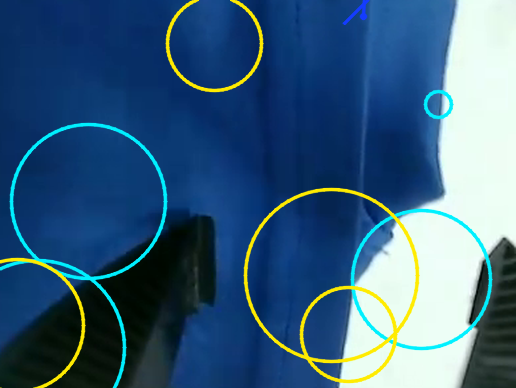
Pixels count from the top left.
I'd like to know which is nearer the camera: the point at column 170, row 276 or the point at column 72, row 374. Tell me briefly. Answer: The point at column 72, row 374 is closer.
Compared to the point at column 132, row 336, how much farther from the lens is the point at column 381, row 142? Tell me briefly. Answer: I'd say 35mm.
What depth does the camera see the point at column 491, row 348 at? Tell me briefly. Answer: It's 92mm away.
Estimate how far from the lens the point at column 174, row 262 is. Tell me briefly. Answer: Around 115mm.
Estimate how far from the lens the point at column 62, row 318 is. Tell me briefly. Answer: 97mm or so.
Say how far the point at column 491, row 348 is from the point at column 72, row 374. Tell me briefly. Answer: I'd say 61mm.
